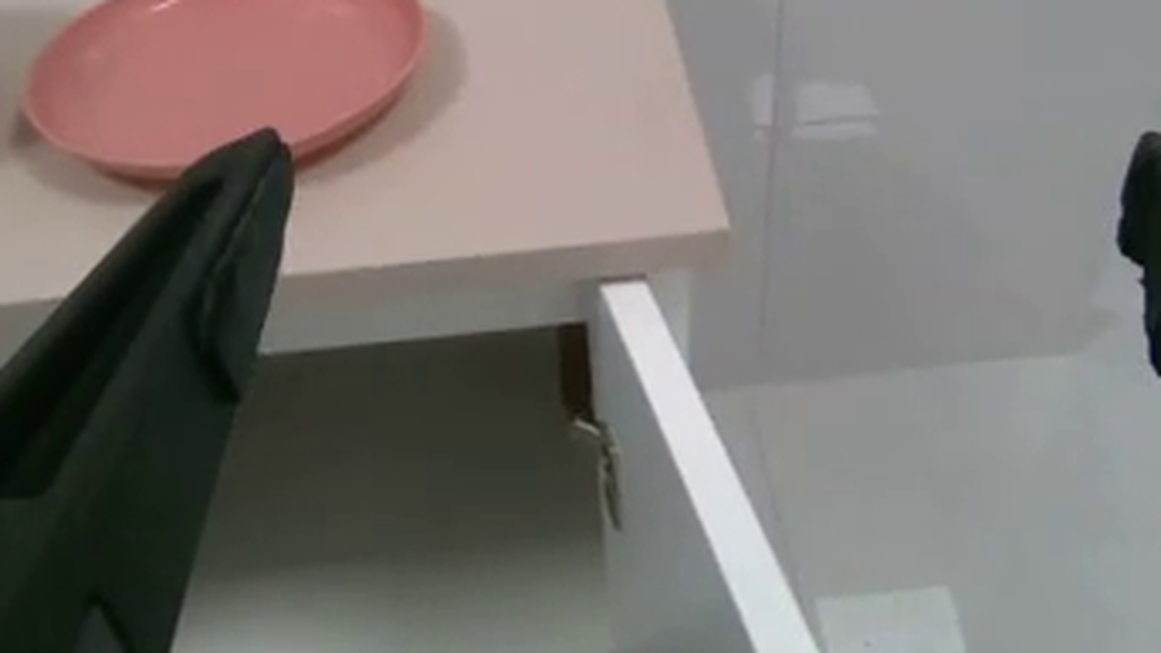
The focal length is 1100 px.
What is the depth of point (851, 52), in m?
1.06
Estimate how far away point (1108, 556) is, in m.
1.09
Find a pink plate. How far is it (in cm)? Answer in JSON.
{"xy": [248, 42], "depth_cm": 50.9}
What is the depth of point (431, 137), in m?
0.45
